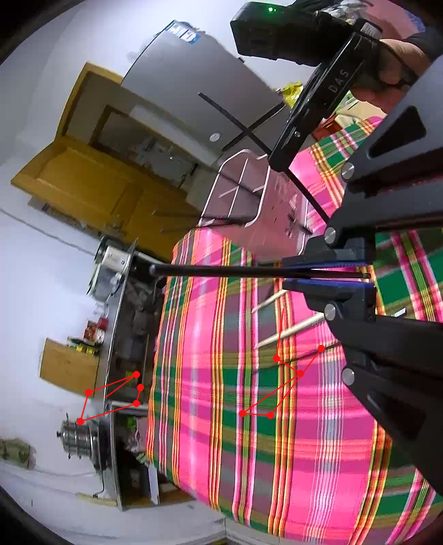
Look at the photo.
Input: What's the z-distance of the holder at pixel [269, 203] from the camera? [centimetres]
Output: 28 cm or so.
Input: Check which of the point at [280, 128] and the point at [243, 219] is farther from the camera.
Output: The point at [280, 128] is further.
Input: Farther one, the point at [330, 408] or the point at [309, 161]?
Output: My answer is the point at [309, 161].
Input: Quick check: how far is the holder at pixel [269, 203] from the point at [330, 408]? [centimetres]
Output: approx 28 cm
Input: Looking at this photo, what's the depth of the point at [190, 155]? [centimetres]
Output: Depth: 272 cm.
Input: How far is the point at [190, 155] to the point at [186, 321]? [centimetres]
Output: Roughly 298 cm in a straight line.
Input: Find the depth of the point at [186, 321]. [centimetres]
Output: It's about 50 cm away.
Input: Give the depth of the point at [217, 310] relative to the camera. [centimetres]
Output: The camera is 42 cm from the point at [217, 310].
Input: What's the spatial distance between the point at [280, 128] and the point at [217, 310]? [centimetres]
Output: Close to 108 cm.
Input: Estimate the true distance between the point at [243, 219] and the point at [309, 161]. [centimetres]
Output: Just about 25 cm.
